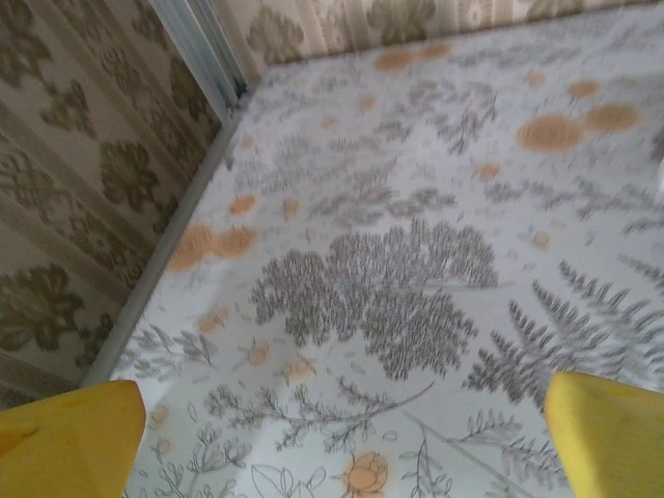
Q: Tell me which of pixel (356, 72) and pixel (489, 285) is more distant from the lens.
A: Pixel (356, 72).
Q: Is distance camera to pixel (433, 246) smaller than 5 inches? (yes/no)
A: No.
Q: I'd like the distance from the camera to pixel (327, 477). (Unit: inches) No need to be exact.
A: Roughly 8 inches.
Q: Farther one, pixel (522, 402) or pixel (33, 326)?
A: Pixel (33, 326).
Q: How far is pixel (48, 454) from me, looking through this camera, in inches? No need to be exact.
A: Roughly 3 inches.
